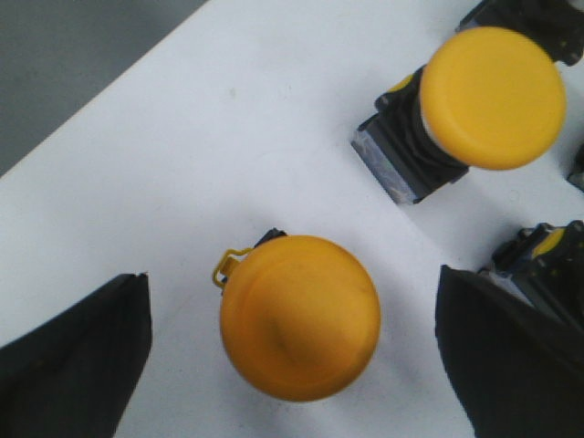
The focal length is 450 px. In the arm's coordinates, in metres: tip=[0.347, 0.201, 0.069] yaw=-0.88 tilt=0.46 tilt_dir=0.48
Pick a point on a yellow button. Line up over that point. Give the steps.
Yellow button: at (494, 95)
Where the gripper would land: (291, 328)
Offset right in the picture ~ 0.049 m
Offset up in the picture ~ 0.061 m
Picture right, in the arm's axes = (cos(yaw), sin(yaw)) = (cos(-0.88), sin(-0.88)) = (0.637, -0.771)
Picture up, in the arm's axes = (-sin(yaw), cos(yaw)) = (0.771, 0.637)
Move = offset right * picture right + offset up * picture up = 0.049 * (0.637, -0.771) + 0.061 * (0.771, 0.637) = (0.078, 0.001) m
Target = tip + move = (0.347, 0.201) + (0.078, 0.001) = (0.425, 0.202) m
Distance to move = sqrt(0.078**2 + 0.001**2) = 0.078 m
Lined up before moving (within 0.02 m)? 0.078 >= 0.02, so no
